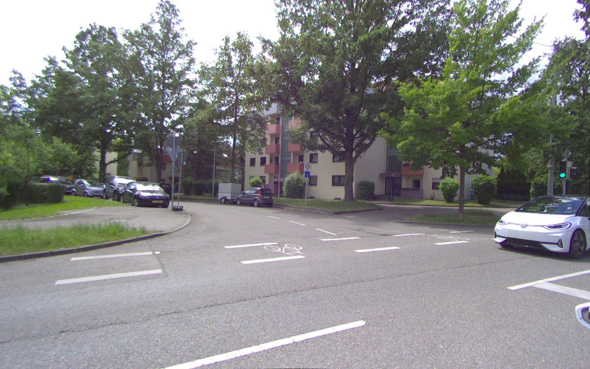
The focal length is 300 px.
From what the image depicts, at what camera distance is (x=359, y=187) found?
3304 centimetres

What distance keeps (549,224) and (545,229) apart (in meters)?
0.14

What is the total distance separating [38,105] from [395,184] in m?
46.1

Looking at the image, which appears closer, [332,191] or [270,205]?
[270,205]

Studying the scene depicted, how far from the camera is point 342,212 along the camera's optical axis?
18.0 metres

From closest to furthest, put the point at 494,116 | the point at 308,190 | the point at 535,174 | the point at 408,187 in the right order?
1. the point at 494,116
2. the point at 535,174
3. the point at 408,187
4. the point at 308,190

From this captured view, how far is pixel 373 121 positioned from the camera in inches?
812

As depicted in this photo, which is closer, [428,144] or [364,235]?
[364,235]

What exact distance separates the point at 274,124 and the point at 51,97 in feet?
88.0

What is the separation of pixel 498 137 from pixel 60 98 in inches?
1761

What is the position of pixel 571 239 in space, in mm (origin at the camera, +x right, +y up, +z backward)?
(6888, -1277, -7601)

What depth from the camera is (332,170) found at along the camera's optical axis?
3549 cm

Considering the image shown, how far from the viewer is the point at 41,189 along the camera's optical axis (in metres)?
20.1

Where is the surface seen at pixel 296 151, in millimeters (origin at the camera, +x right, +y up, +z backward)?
(-147, 4501, -40703)

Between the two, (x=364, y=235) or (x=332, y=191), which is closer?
(x=364, y=235)

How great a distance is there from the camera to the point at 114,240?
25.4ft

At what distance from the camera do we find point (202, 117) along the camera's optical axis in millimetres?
26962

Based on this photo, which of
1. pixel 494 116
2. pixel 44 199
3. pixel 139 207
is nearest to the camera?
pixel 494 116

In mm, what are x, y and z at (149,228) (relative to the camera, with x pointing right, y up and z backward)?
(-4506, -1234, -9250)

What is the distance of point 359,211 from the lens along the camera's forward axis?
19.0 metres

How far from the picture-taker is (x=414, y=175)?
35345 millimetres

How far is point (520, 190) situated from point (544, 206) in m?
34.2

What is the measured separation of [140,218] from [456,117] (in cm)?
1385
